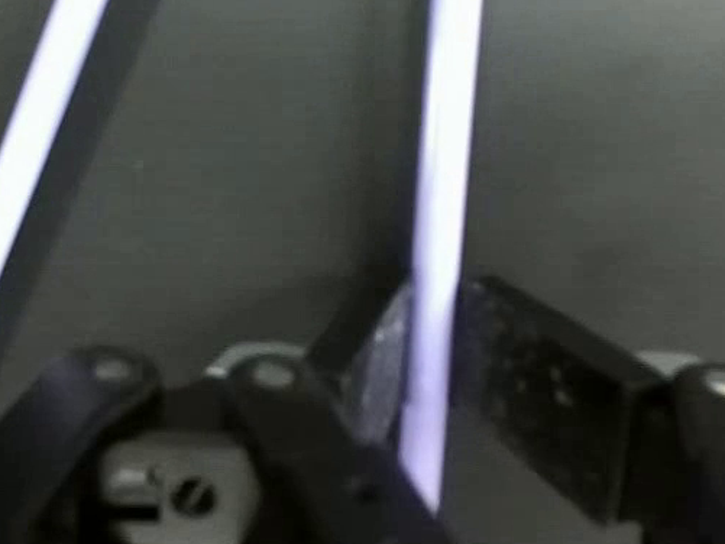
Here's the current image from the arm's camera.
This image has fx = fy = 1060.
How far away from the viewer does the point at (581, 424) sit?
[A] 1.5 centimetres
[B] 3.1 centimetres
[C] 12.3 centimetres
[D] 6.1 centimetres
[C]
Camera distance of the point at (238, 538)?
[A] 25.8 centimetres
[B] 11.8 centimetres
[B]
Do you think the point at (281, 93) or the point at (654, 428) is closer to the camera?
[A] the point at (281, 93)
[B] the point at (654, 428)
[B]
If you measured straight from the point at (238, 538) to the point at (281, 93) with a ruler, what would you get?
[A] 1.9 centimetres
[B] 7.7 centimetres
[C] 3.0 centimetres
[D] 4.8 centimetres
[B]
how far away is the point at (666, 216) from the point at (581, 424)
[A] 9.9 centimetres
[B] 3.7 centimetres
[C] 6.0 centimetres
[C]
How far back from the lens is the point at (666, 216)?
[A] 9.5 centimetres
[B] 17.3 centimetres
[B]
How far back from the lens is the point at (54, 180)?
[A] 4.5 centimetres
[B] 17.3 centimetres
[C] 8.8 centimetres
[B]
